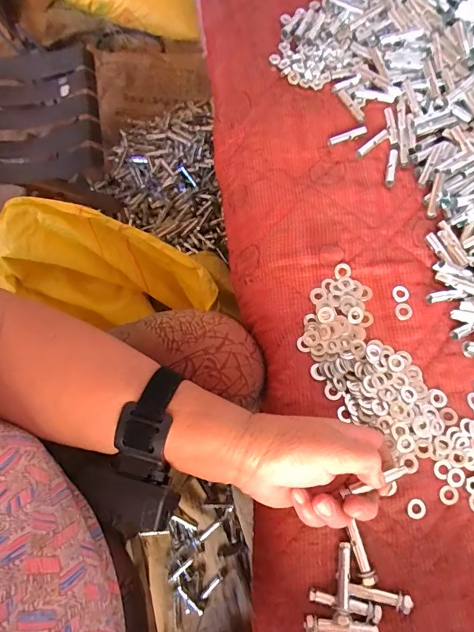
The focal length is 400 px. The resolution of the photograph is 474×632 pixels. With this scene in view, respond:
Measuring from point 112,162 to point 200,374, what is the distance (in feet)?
2.27

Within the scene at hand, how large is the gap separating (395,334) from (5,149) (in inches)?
28.02

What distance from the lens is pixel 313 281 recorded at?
389 millimetres

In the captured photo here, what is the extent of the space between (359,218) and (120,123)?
2.583ft

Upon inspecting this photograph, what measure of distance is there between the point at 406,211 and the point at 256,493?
0.31m

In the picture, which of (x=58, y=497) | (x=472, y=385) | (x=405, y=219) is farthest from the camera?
(x=405, y=219)

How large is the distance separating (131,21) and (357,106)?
32.58 inches

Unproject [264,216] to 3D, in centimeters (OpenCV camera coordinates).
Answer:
(2.9, -10.1, 41.8)

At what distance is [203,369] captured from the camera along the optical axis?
343 mm

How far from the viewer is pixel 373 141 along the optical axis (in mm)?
438

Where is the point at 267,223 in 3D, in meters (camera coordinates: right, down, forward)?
(0.032, -0.093, 0.414)

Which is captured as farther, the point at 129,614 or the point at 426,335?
the point at 426,335

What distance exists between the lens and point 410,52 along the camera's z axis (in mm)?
459

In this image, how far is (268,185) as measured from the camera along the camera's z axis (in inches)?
17.13

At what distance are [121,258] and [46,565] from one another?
0.38 meters

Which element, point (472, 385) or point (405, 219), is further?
point (405, 219)

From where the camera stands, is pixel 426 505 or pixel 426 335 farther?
pixel 426 335

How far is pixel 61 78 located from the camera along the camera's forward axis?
2.521 ft

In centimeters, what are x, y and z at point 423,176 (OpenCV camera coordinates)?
(19.6, -14.5, 42.0)

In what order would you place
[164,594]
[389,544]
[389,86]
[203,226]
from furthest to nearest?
[203,226] > [164,594] > [389,86] > [389,544]

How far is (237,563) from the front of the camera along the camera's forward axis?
2.085ft

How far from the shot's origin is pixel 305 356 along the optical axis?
36.7 cm

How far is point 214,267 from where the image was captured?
788mm
